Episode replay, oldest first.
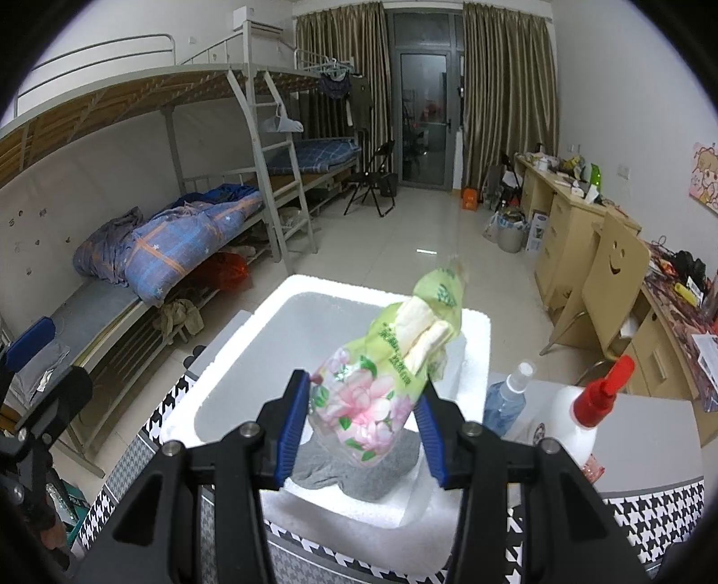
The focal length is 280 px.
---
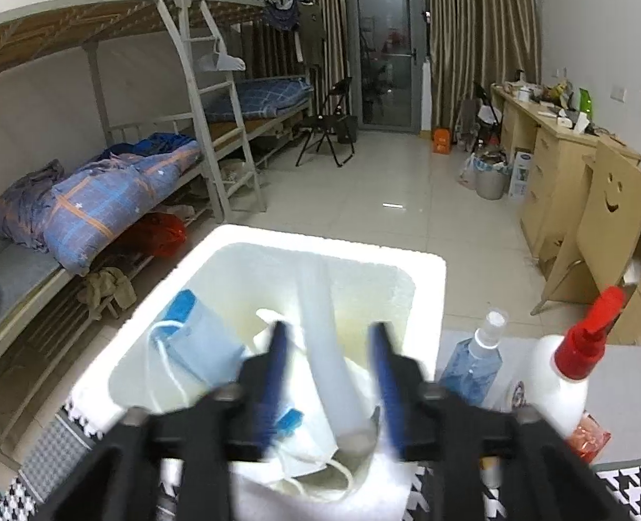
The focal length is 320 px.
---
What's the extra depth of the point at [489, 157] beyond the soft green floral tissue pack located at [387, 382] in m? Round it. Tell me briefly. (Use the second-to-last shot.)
Around 2.6 metres deeper.
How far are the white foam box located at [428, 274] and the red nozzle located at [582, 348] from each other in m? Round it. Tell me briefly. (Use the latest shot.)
Around 0.1 metres, point to point.
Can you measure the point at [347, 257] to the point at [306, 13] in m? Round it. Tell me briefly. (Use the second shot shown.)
Around 3.3 metres, point to point.
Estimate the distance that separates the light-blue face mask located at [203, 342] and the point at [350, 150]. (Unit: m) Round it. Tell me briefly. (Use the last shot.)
Estimated: 3.1 metres.
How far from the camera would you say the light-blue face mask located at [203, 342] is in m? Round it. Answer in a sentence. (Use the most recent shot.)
The camera is 0.2 metres from the light-blue face mask located at [203, 342].
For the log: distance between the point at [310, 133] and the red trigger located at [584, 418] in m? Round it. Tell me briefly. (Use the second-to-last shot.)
4.1 metres or so.
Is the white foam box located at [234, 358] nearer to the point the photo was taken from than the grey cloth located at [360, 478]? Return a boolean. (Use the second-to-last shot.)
True
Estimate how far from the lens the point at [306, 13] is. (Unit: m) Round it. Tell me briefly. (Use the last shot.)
It's roughly 2.5 metres from the lens.
